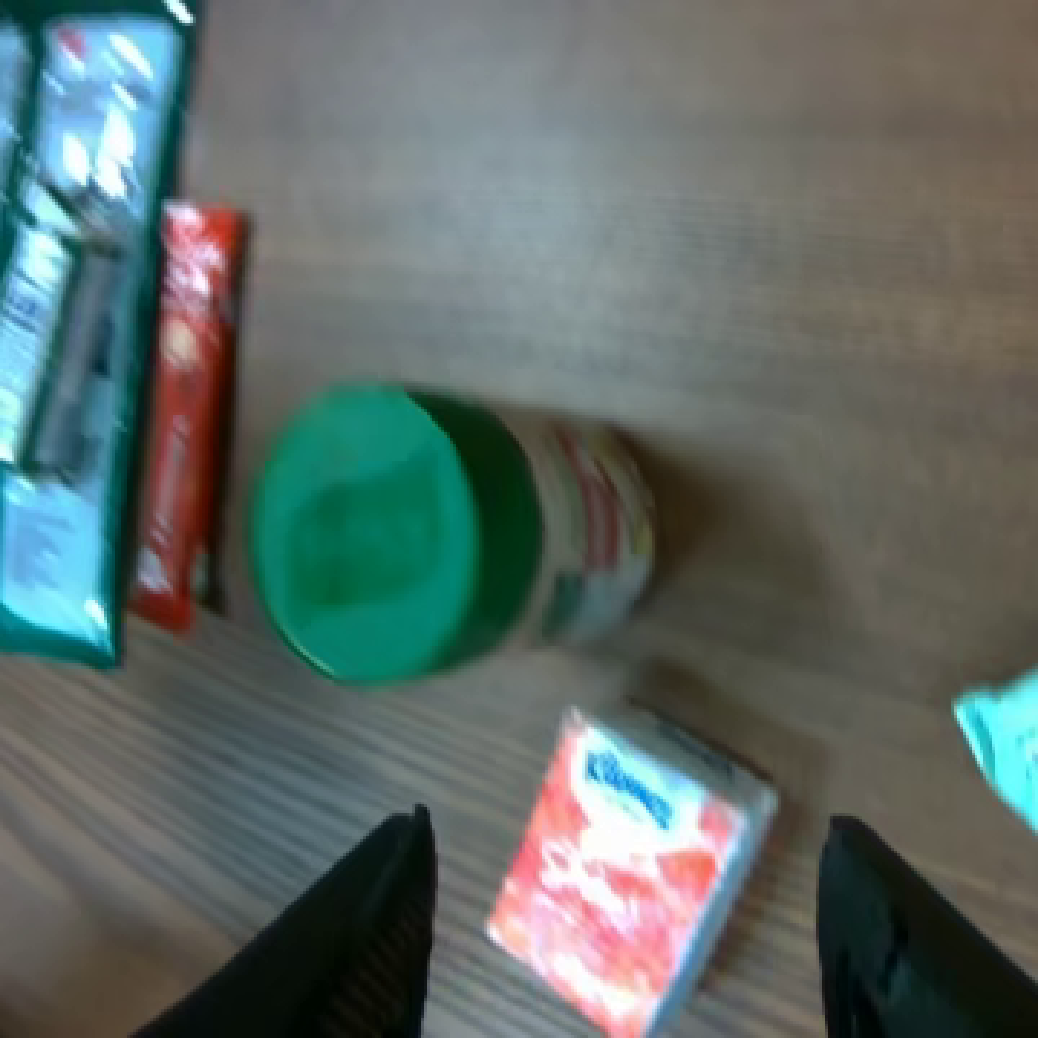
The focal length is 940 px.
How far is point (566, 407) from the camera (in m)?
0.272
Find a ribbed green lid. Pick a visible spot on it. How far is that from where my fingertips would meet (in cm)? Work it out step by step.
Where the fingertips would meet: pixel (622, 861), depth: about 9.5 cm
Ribbed green lid: pixel (393, 514), depth: about 19.6 cm
Ahead = object depth - fingertip depth = 19.6 - 9.5 = 10.1 cm
Right of the fingertips: about -4.8 cm
Down from the fingertips: about -3.6 cm
Total distance = sqrt(ahead^2 + right^2 + down^2) = sqrt(10.1^2 + (-4.8)^2 + (-3.6)^2) = 11.7 cm
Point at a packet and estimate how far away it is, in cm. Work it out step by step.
Position in the image: (650, 817)
Edges: (529, 827), (725, 919)
Apparent size = sqrt((725 - 529)^2 + (919 - 827)^2) = 217 px
True size: about 5.6 cm
Depth = focal length * true size / apparent size = 940 * 5.6 / 217 = 24.3 cm
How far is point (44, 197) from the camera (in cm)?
33.1
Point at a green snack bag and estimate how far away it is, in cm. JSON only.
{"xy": [73, 85], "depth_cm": 35.6}
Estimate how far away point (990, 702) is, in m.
0.206
